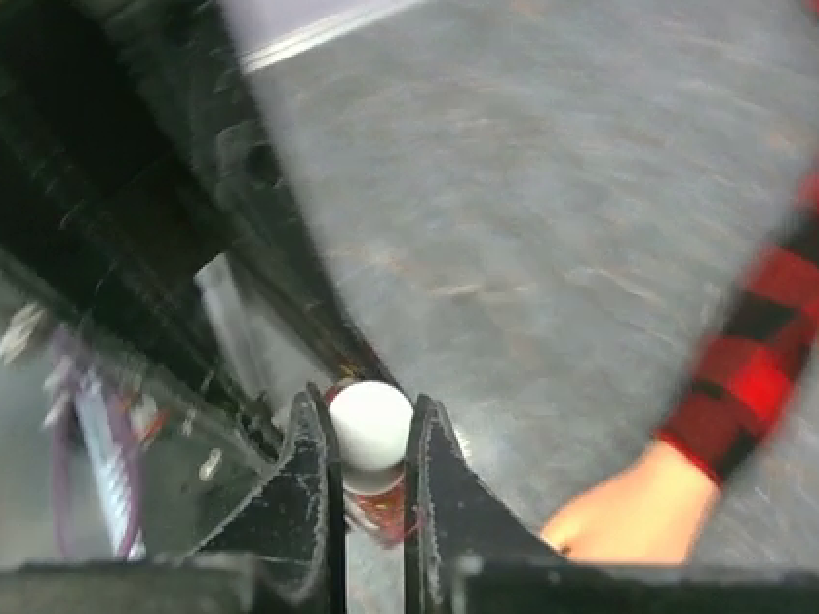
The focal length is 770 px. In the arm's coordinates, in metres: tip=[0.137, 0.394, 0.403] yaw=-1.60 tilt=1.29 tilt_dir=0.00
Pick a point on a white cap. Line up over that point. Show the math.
White cap: at (371, 422)
Where the gripper would land: (459, 583)
Offset right in the picture ≈ 0.000 m
Offset up in the picture ≈ -0.008 m, after correcting for the viewing angle (in raw pixels, the point is above the landing spot)
Picture right, in the arm's axes = (cos(yaw), sin(yaw)) = (cos(-1.60), sin(-1.60)) = (-0.029, -1.000)
Picture up, in the arm's axes = (-sin(yaw), cos(yaw)) = (1.000, -0.029)
Move = offset right × picture right + offset up × picture up = 0.000 × (-0.029, -1.000) + (-0.008) × (1.000, -0.029) = (-0.008, 0.000) m
Target = tip + move = (0.137, 0.394) + (-0.008, 0.000) = (0.129, 0.394) m
Distance to move = √((-0.008)² + 0.000²) = 0.008 m
Lined up before the move (within 0.02 m)? 0.008 < 0.02, so yes
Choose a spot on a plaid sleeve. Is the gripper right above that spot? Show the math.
Plaid sleeve: at (806, 310)
Where the gripper would land: (459, 583)
Offset right in the picture ≈ 0.236 m
Offset up in the picture ≈ 0.161 m
Picture right, in the arm's axes = (cos(yaw), sin(yaw)) = (cos(-1.60), sin(-1.60)) = (-0.029, -1.000)
Picture up, in the arm's axes = (-sin(yaw), cos(yaw)) = (1.000, -0.029)
Move = offset right × picture right + offset up × picture up = 0.236 × (-0.029, -1.000) + 0.161 × (1.000, -0.029) = (0.154, -0.241) m
Target = tip + move = (0.137, 0.394) + (0.154, -0.241) = (0.291, 0.153) m
Distance to move = √(0.154² + (-0.241)²) = 0.286 m
Lined up (within 0.02 m)? 0.286 ≥ 0.02, so no
